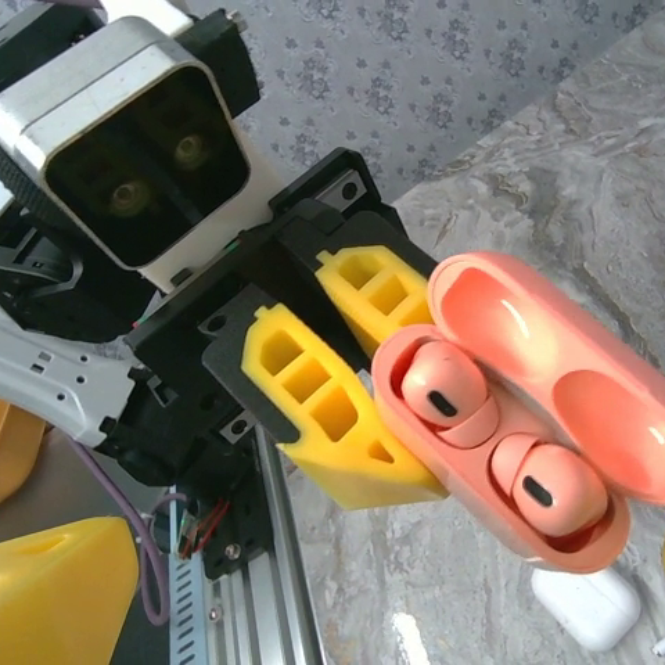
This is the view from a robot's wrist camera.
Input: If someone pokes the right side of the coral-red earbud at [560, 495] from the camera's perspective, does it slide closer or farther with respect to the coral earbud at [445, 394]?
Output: Closer.
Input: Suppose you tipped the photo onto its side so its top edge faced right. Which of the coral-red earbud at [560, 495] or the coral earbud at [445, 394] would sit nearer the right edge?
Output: The coral earbud.
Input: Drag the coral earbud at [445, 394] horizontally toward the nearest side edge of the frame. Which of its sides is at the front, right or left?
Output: Right.
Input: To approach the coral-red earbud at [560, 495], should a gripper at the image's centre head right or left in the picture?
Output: Right.
